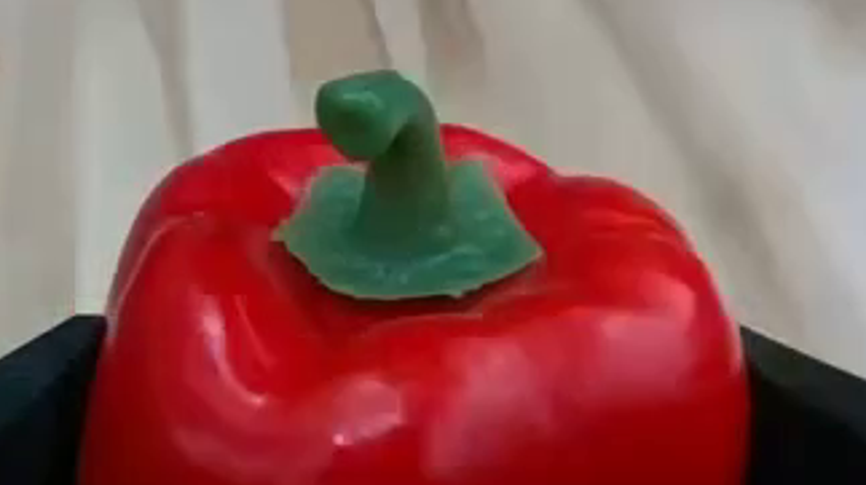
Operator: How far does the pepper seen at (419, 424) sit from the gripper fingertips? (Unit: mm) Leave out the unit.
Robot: 39
